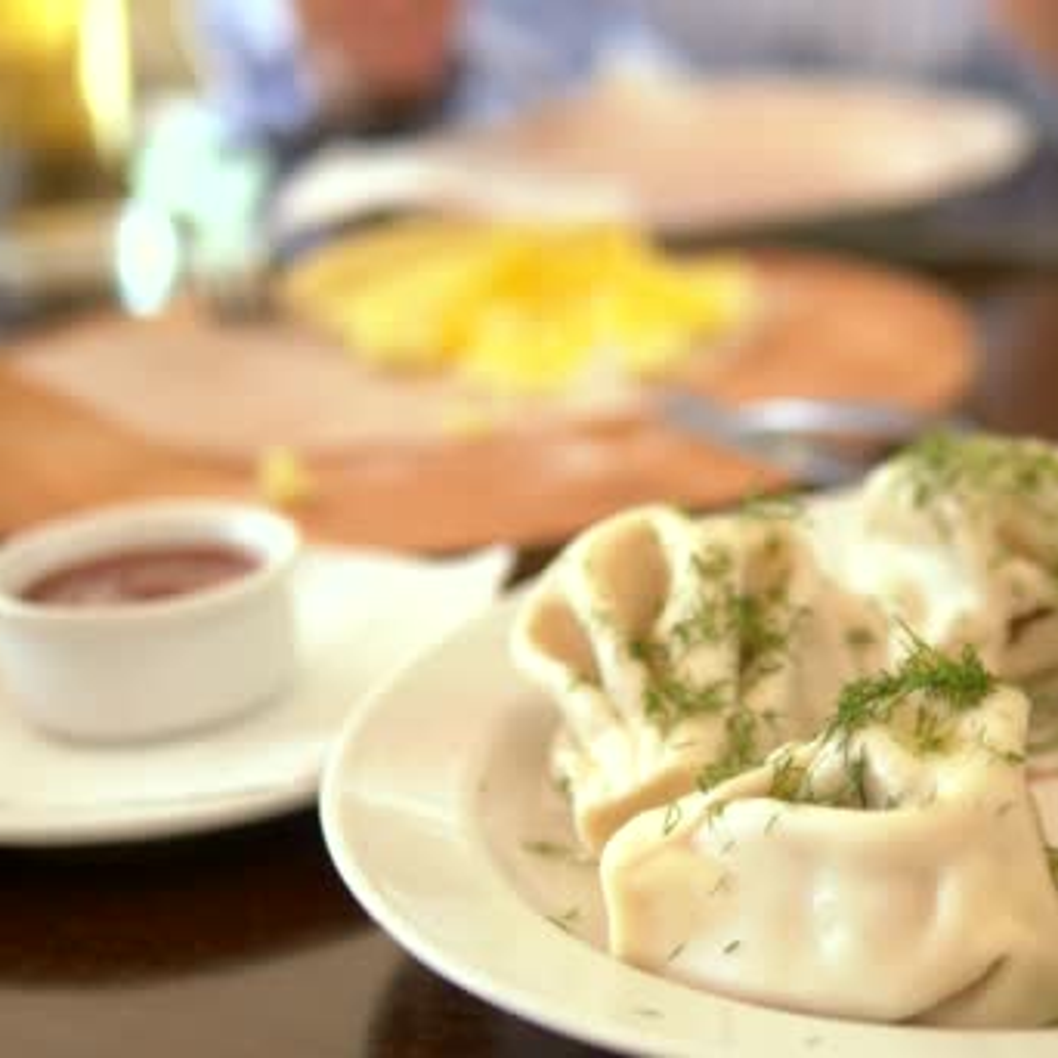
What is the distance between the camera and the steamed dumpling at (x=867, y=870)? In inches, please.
23.8 inches
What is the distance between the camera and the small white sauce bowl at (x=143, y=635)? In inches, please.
28.5 inches
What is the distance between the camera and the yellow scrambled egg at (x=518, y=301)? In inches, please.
40.1 inches
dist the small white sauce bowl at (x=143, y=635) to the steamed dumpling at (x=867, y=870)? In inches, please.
7.7 inches
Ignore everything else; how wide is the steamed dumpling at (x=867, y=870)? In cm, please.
7.6 centimeters
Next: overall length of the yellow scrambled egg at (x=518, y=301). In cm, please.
13.7 centimeters
